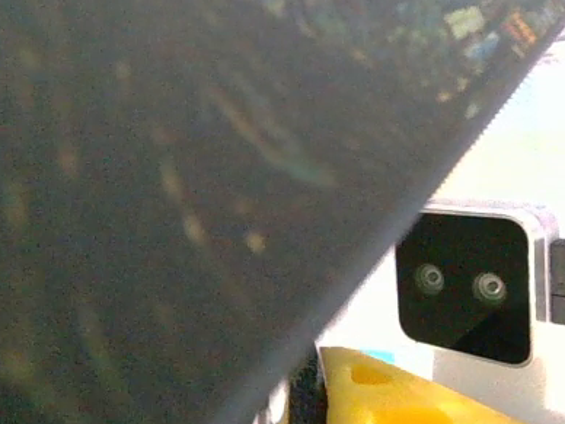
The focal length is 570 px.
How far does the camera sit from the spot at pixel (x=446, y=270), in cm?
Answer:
Roughly 16.9 cm from the viewpoint.
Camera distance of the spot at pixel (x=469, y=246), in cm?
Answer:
The spot at pixel (x=469, y=246) sits about 16.3 cm away.
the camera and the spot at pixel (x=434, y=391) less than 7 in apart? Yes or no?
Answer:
Yes.
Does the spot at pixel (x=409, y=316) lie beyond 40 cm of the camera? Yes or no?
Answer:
No.
